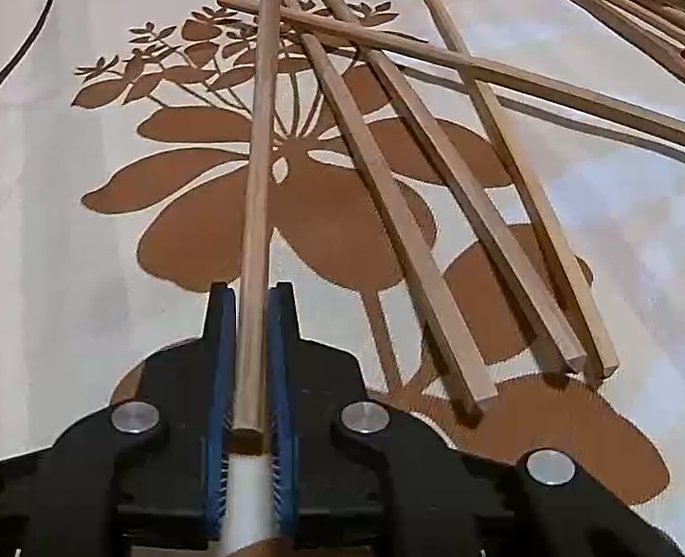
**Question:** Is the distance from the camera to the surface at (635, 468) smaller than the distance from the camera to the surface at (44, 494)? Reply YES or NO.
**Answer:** NO

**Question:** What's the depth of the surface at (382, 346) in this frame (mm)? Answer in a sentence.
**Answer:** Its depth is about 142 millimeters.

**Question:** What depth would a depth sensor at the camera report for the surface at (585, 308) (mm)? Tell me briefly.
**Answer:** Roughly 138 millimeters.

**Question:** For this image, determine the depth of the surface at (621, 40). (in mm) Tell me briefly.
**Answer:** Somewhere near 226 millimeters.

